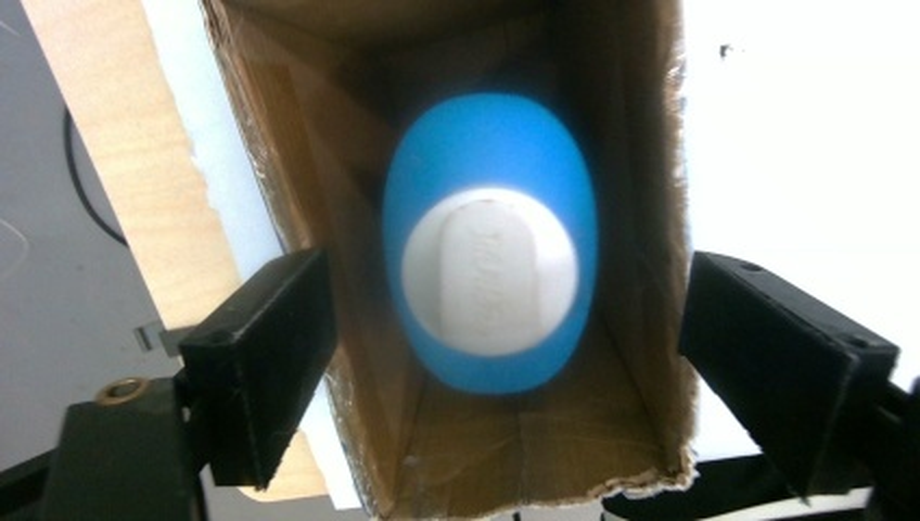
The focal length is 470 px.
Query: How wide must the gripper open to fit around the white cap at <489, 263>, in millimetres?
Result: The white cap at <489, 263>: about 35 millimetres.
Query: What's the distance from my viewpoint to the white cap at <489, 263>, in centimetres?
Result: I'd estimate 9.2 centimetres.
